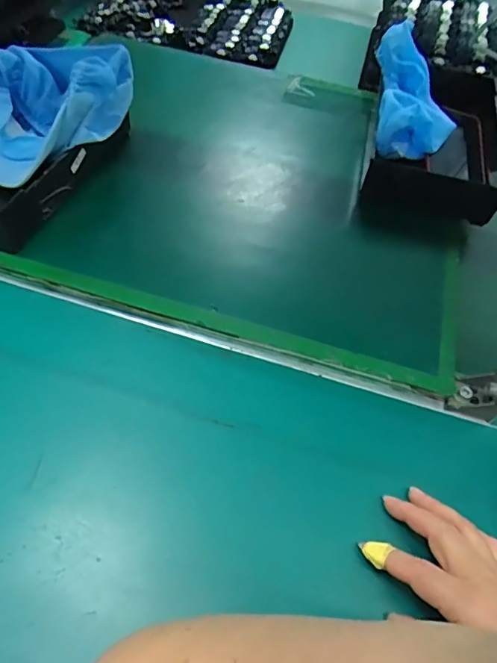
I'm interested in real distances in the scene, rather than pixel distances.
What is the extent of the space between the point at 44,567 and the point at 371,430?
0.285 metres

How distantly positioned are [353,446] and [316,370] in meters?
0.077

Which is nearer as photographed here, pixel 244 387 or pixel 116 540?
pixel 116 540

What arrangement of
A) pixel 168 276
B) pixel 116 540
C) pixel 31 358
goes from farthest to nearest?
pixel 168 276 > pixel 31 358 > pixel 116 540

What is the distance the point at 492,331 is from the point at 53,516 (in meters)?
0.457

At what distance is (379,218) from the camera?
565 mm

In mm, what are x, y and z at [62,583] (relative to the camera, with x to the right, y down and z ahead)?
(-135, 182, 353)

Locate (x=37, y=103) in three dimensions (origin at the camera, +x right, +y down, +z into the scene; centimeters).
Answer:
(-24.6, -26.6, 56.8)

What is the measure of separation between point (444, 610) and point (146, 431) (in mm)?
258

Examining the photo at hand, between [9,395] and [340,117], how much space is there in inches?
21.97

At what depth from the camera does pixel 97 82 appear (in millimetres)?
480

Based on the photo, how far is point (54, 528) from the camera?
0.372 metres

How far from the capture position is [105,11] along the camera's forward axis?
2.618ft

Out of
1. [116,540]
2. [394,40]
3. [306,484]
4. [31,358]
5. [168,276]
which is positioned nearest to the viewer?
[116,540]

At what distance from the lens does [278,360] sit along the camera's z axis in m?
0.463

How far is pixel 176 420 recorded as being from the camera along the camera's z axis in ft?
1.414

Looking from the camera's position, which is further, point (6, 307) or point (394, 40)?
point (394, 40)

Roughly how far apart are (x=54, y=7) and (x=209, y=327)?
67.3 cm

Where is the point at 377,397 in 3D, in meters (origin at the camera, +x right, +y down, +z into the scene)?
(0.119, 0.061, 0.450)

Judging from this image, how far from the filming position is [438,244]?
0.562 m

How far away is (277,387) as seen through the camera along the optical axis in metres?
0.454

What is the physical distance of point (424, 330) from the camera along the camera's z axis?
480mm

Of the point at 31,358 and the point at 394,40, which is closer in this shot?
the point at 31,358
